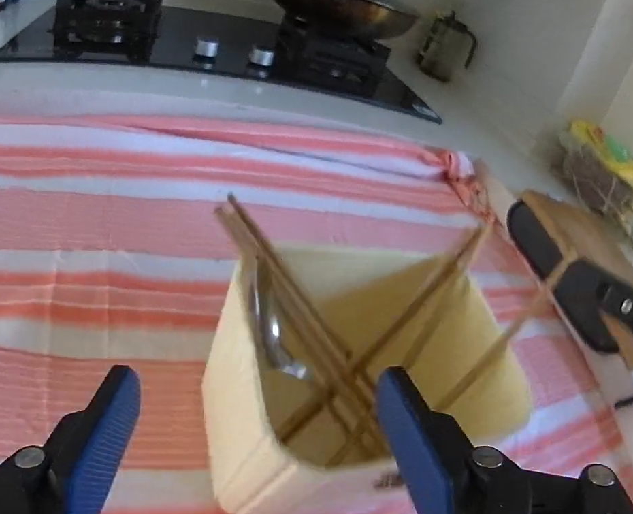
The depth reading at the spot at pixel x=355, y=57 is 74 cm.
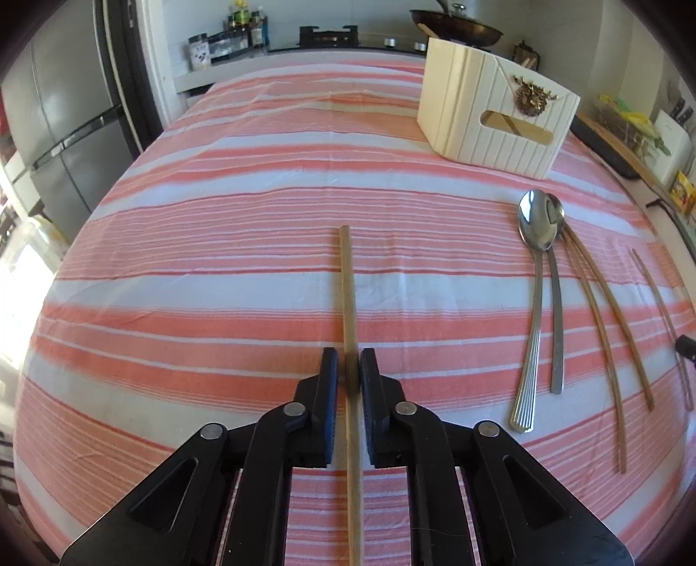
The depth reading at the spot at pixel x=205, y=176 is 22 cm.
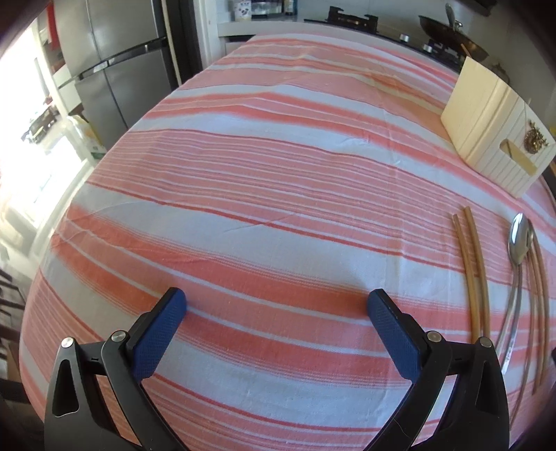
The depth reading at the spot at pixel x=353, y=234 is 13 cm.
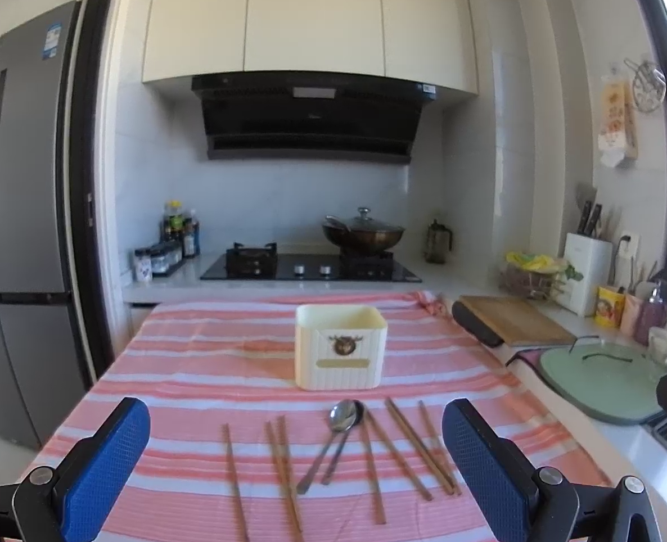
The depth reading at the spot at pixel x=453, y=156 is 145 cm.
